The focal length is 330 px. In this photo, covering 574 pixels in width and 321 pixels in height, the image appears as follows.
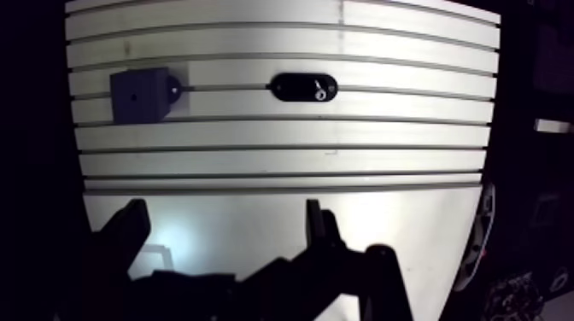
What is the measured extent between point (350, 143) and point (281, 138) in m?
0.120

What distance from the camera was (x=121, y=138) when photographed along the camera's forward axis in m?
0.515

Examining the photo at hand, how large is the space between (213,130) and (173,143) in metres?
0.072

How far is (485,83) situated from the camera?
529 mm

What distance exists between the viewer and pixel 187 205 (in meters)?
0.557

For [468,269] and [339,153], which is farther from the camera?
[468,269]

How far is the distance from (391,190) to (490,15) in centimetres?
39.8

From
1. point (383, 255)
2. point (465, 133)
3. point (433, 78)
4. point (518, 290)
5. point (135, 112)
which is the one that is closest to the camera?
point (383, 255)

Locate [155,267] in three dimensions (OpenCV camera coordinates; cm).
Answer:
(-25.4, 19.6, 59.7)

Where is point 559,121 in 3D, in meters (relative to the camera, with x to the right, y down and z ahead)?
(1.875, -0.326, 1.625)

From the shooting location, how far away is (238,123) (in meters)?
0.525

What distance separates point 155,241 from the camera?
1.894ft

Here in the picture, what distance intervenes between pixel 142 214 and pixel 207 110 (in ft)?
1.230

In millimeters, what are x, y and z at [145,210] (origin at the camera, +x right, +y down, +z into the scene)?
(-75, 22, 166)

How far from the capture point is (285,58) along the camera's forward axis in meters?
0.496

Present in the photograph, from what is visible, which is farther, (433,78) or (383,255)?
(433,78)

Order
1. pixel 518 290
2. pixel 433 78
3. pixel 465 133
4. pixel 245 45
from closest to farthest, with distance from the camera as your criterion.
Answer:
pixel 245 45, pixel 433 78, pixel 465 133, pixel 518 290

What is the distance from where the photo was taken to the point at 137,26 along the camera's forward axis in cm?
45.3

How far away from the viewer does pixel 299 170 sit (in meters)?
0.561

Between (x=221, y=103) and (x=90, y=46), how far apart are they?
254mm

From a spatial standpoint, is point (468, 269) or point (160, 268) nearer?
point (160, 268)

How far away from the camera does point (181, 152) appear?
0.534 meters

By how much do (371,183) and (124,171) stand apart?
446 millimetres
